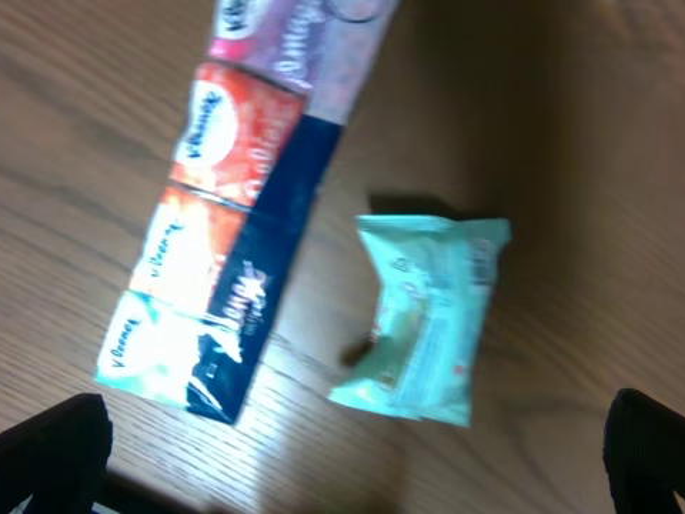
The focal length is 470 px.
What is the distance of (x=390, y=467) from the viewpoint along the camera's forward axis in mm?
300

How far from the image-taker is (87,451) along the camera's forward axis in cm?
8.8

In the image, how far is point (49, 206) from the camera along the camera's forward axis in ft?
0.83

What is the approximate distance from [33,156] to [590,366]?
352 millimetres

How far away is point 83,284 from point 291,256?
13.7 centimetres

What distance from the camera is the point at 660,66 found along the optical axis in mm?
264

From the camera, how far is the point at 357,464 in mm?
298

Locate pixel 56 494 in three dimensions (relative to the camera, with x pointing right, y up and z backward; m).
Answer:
(-0.052, -0.043, -0.081)

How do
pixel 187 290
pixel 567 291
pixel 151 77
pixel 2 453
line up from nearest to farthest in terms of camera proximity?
pixel 2 453
pixel 187 290
pixel 151 77
pixel 567 291

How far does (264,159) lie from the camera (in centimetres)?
19.6

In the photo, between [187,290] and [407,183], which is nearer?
[187,290]

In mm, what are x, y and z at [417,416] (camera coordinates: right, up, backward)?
(41, -87, -256)

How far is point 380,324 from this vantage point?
275 mm

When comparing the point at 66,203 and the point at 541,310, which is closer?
the point at 66,203

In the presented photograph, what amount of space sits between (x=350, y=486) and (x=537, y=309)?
0.539ft

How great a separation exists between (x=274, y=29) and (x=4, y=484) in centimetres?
17.9

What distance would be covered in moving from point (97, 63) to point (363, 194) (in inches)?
6.23

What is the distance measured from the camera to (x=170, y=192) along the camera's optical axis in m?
0.20

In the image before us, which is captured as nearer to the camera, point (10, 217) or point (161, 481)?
point (10, 217)

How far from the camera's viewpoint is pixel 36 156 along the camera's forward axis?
246mm

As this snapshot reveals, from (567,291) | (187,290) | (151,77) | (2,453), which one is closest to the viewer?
(2,453)

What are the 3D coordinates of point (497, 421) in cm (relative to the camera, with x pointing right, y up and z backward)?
(9.9, -10.6, -29.9)

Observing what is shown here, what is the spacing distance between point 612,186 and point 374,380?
17.9 cm
